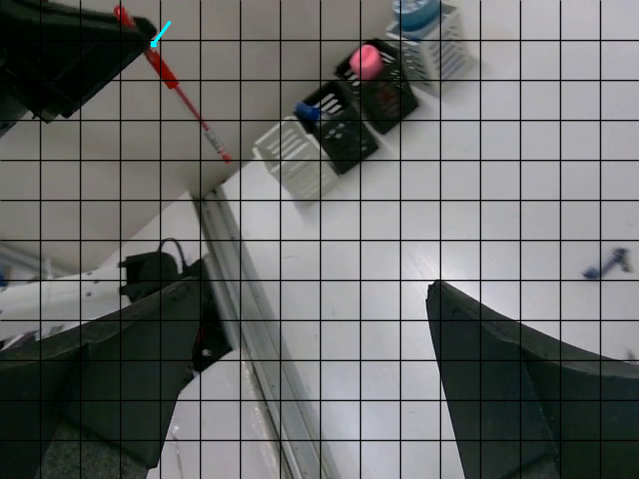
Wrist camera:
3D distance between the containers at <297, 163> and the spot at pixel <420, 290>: 25.5 centimeters.
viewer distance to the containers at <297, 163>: 57.9 centimeters.
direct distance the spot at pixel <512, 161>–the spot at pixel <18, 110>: 53.3 centimeters.
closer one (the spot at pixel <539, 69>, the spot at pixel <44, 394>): The spot at pixel <44, 394>.
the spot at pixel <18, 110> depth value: 31.6 centimeters.
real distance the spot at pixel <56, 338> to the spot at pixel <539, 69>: 65.2 centimeters.
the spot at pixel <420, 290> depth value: 49.2 centimeters.
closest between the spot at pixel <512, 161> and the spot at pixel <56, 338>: The spot at pixel <56, 338>.
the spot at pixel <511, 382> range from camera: 8.0 centimeters.
